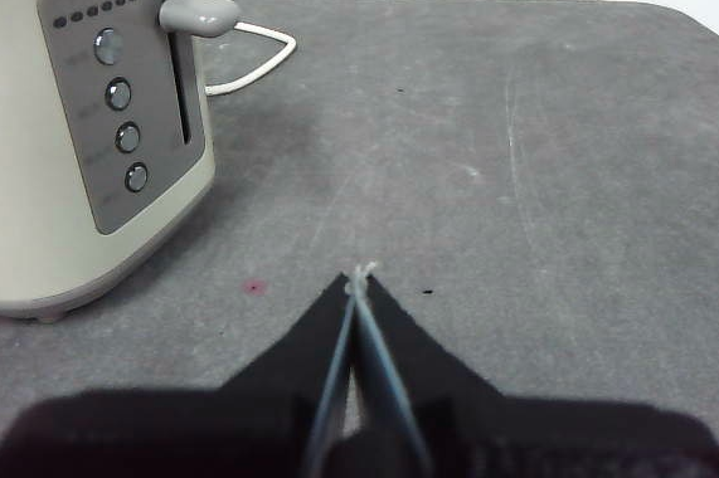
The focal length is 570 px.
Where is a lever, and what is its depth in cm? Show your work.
Location: (194, 13)
Edge pixels: (161, 8), (238, 19)
Span in pixels = √((238 - 161)² + (19 - 8)²) = 78 px
Physical span ≈ 3.2 cm
Distance from the camera = focal length × physical span / span in pixels = 570 × 3.2 / 78 = 23.4 cm
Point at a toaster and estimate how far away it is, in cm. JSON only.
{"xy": [84, 160], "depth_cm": 22.6}
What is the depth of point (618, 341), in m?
0.27
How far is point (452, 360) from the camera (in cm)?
9.1
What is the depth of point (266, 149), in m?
0.40
